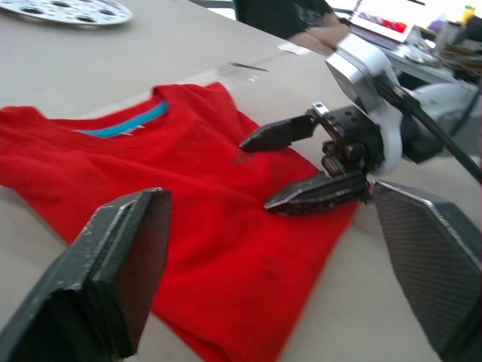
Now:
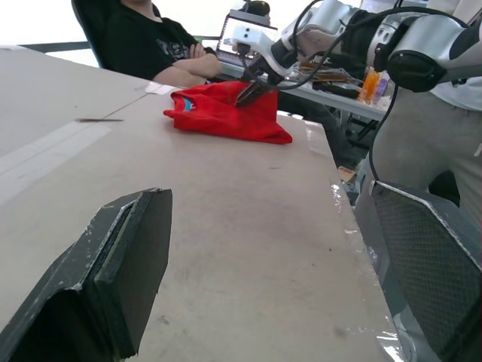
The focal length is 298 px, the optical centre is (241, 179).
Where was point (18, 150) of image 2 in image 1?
[189, 78]
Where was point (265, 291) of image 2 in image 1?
hidden
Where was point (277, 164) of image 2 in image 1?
hidden
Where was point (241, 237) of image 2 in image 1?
hidden
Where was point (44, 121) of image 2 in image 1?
[205, 60]
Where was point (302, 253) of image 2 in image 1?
hidden
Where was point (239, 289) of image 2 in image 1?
hidden
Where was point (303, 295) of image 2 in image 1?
hidden
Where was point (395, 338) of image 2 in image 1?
out of view
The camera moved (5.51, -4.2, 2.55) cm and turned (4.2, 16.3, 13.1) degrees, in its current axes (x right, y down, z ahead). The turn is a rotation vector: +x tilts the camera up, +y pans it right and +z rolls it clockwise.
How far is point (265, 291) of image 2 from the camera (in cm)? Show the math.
In image 1: hidden, so can't triangulate
Estimated depth ≈ 23.5 cm
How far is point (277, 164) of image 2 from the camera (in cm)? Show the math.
In image 1: hidden, so can't triangulate
Estimated depth ≈ 44.7 cm
